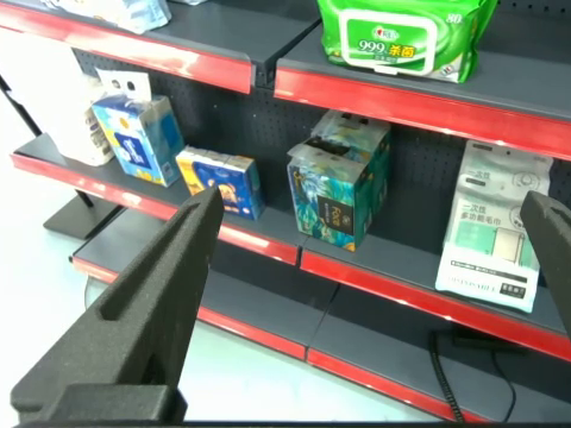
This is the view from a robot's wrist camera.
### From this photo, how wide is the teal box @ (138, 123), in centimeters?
About 14.1 cm.

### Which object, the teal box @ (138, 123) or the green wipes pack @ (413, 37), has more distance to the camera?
The teal box.

